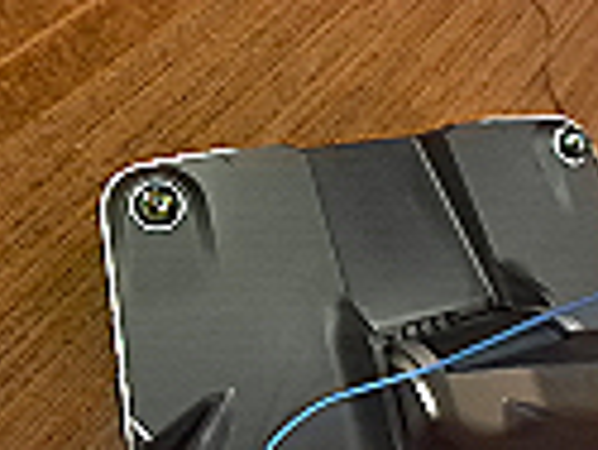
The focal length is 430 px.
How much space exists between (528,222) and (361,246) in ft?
0.71

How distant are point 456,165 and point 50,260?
602mm

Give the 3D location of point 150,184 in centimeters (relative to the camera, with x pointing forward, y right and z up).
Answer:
(43.8, -15.0, 4.1)

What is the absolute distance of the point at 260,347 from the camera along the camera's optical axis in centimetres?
40.7

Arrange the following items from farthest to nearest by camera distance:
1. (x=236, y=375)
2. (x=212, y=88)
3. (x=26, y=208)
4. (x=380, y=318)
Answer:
(x=212, y=88) > (x=26, y=208) > (x=380, y=318) > (x=236, y=375)

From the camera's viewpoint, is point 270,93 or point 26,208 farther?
point 270,93

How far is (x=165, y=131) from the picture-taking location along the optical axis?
29.55 inches

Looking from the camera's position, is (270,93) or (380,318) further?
(270,93)

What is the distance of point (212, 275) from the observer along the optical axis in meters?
0.42

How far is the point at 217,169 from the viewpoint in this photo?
18.23 inches

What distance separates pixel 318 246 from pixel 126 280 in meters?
0.19

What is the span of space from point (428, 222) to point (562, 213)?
17.8 cm

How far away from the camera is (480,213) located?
1.719 ft

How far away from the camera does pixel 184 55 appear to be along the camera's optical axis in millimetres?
792

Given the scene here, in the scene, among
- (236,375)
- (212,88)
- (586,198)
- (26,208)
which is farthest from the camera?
(212,88)

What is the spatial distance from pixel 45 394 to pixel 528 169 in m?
0.74

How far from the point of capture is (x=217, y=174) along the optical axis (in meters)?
0.46

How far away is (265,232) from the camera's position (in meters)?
0.45

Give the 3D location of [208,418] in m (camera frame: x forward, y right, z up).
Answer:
(0.113, -0.024, -0.050)

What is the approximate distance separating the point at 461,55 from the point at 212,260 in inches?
32.14

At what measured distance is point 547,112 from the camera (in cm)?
100.3

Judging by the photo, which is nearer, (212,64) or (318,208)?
(318,208)

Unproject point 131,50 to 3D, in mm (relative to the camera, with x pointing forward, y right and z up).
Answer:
(769, -297, 310)
